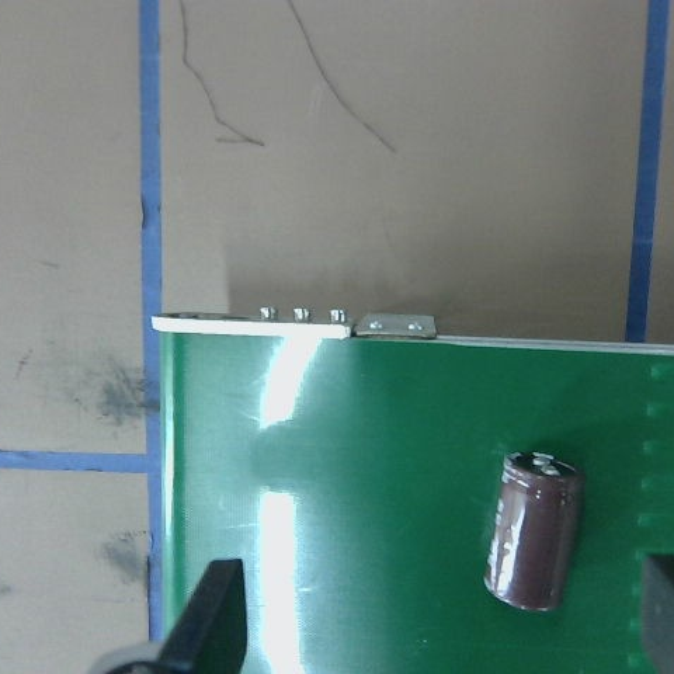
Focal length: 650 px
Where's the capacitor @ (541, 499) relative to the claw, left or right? My answer: right.
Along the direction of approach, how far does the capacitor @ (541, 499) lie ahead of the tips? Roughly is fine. 0.09 m along the approach axis.
